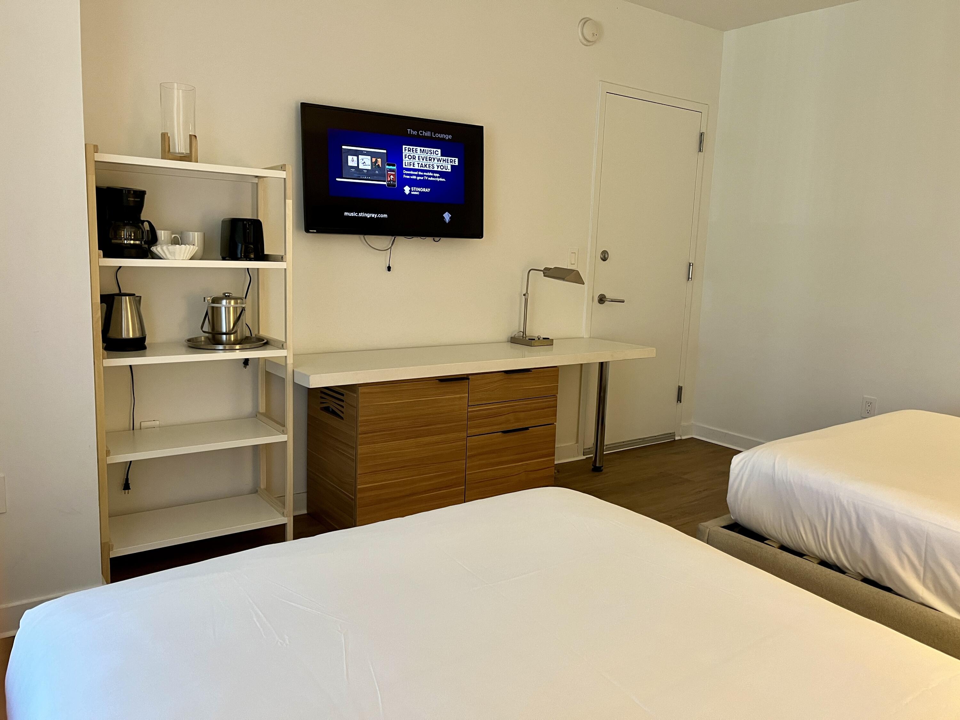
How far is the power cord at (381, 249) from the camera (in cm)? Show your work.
Edge pixels: (391, 237), (391, 268)
Actual span: about 14.1 cm
Span in the image = 268 - 237 = 31 px
Focal length: about 720 px
Depth = focal length * actual span / span in the image = 720 * 14.1 / 31 = 327.5 cm
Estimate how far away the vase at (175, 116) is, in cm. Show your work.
Edge pixels: (177, 83), (177, 158)
Actual span: about 26.7 cm
Span in the image = 158 - 83 = 75 px
Depth = focal length * actual span / span in the image = 720 * 26.7 / 75 = 256.3 cm
